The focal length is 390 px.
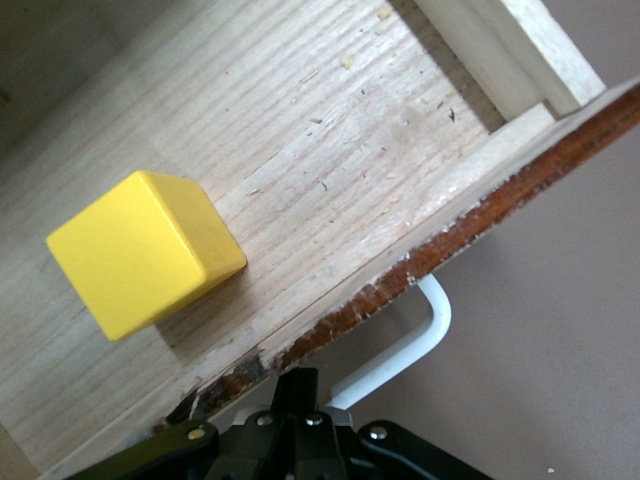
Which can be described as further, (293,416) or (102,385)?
(102,385)

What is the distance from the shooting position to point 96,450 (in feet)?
0.474

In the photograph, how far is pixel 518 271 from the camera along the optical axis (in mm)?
283

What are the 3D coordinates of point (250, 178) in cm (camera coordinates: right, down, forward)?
(-3.5, -3.2, 18.9)

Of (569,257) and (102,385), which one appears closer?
(102,385)

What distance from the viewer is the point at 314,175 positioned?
18.5 cm

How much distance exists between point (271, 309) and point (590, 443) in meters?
0.275

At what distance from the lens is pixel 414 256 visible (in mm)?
116

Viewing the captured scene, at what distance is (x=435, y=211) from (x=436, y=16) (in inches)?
3.47

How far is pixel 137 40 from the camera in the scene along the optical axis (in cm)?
18.8

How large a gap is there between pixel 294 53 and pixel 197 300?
13.0cm

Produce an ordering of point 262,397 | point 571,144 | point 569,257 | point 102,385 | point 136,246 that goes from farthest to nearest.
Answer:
point 569,257, point 102,385, point 262,397, point 136,246, point 571,144

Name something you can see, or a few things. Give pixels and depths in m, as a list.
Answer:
- white loop handle [414,340]: 0.155 m

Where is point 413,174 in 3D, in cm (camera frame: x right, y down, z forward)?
(4.2, -3.3, 18.1)

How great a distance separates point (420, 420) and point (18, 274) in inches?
11.06

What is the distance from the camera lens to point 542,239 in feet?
0.919

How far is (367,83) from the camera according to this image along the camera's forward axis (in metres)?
0.179

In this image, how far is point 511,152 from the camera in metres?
0.138
